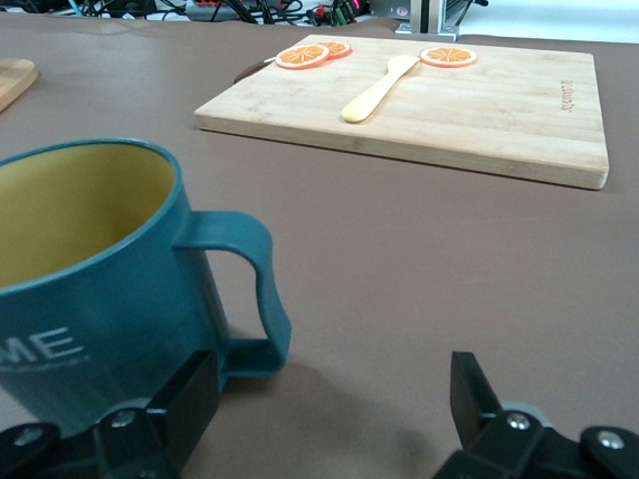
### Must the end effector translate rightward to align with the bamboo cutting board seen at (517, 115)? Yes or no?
Yes.

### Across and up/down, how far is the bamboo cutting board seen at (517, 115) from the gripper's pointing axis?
Right 13.6 centimetres, up 12.6 centimetres.

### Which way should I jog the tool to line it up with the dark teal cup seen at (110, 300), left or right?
Left.

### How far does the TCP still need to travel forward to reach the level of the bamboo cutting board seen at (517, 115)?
19.4 centimetres.

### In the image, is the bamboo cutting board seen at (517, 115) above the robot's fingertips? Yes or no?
Yes.

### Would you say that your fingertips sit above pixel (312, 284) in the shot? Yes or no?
No.

